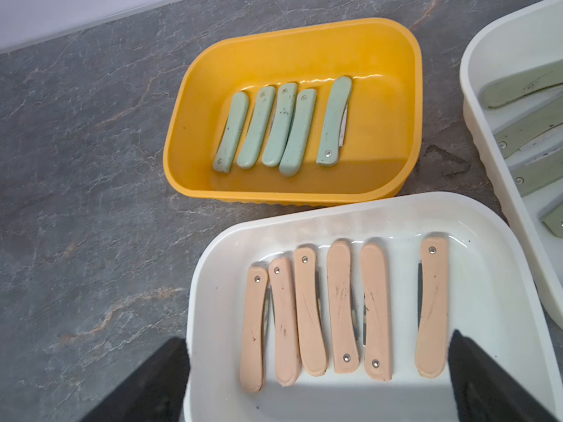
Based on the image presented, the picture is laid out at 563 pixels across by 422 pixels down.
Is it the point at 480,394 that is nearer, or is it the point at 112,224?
the point at 480,394

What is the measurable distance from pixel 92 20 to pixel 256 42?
433mm

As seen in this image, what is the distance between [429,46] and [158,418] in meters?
0.35

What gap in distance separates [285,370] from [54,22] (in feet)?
2.32

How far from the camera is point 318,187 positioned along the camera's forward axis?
310 millimetres

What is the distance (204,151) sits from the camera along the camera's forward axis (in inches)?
14.12

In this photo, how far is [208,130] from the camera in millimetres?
364

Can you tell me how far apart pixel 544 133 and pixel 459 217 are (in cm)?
11.4

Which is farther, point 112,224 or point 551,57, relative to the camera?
point 112,224

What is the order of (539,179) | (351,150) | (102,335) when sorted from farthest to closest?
1. (102,335)
2. (351,150)
3. (539,179)

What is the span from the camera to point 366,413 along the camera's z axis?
25.0 cm

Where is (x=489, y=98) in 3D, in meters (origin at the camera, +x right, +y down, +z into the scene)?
(0.191, -0.096, 0.254)

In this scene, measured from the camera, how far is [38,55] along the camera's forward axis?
0.59m

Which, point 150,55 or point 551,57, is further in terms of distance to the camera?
point 150,55

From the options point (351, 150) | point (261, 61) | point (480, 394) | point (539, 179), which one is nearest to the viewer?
point (480, 394)

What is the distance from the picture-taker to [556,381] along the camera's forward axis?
0.16 m

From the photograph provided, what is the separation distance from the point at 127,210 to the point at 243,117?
18.2cm

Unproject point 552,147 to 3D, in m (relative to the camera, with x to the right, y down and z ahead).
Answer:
(0.228, -0.050, 0.229)

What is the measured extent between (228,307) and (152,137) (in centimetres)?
24.9

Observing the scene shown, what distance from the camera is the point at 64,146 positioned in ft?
1.59

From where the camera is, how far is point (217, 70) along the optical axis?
349 millimetres

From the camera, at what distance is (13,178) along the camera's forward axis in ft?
1.68

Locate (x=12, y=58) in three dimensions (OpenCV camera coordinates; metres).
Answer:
(-0.509, -0.275, 0.620)
